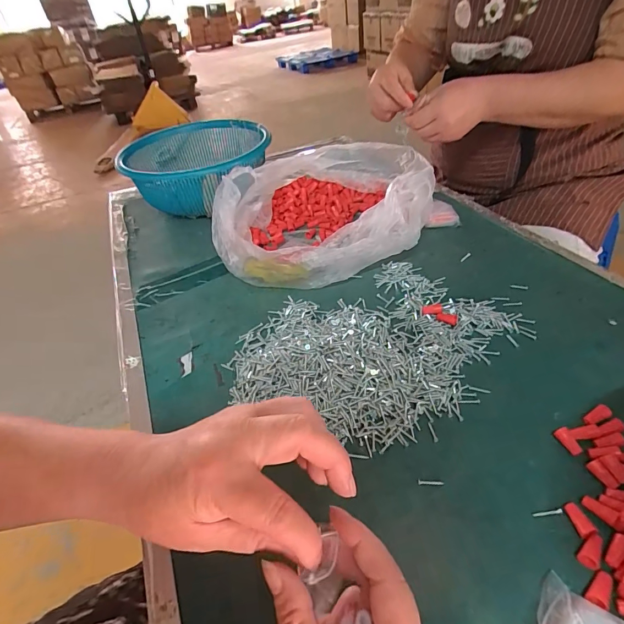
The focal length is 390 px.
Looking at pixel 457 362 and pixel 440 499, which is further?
pixel 457 362

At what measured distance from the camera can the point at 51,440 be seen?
0.850ft

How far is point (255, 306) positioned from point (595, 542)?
0.414 m

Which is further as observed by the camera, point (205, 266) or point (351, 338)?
point (205, 266)

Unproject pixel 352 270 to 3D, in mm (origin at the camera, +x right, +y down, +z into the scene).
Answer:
(56, -57, 536)

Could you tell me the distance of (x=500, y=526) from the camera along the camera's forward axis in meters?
0.293

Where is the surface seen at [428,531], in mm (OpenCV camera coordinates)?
(89, 168, 297)

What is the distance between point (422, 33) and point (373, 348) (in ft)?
2.489

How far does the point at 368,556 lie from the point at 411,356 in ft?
0.811

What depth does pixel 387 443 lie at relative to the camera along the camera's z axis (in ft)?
1.158

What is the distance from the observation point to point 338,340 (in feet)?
1.398

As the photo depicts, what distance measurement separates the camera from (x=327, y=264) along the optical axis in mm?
519

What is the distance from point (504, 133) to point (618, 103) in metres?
0.162

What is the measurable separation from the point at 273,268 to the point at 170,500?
0.371 m

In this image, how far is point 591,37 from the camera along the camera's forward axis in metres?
0.595

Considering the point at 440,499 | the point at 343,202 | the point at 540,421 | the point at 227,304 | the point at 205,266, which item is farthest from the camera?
the point at 343,202

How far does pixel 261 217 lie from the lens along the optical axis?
0.666m

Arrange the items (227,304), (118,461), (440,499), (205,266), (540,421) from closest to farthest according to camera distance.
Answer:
(118,461) → (440,499) → (540,421) → (227,304) → (205,266)

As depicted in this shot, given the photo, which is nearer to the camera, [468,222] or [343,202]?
[468,222]

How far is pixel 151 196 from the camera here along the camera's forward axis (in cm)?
73.6

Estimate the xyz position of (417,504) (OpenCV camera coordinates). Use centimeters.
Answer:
(8.6, 15.5, 31.3)

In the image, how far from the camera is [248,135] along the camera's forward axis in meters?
0.871

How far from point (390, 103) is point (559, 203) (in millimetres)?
347
